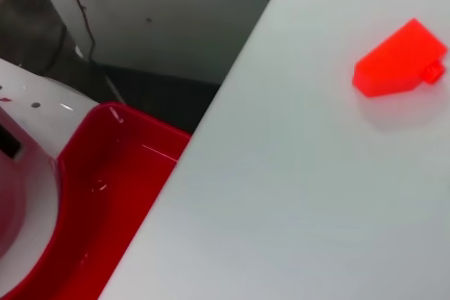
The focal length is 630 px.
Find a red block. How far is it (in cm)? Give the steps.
Pixel: (399, 59)
Opposite edges: (366, 95), (438, 39)
Span in the image = √((438 - 366)² + (95 - 39)²) = 91 px
Physical span ≈ 3.5 cm
Depth = focal length × physical span / span in the image = 630 × 3.5 / 91 = 24.2 cm
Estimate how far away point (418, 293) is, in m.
0.22
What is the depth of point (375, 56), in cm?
24.3
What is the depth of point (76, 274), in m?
0.75
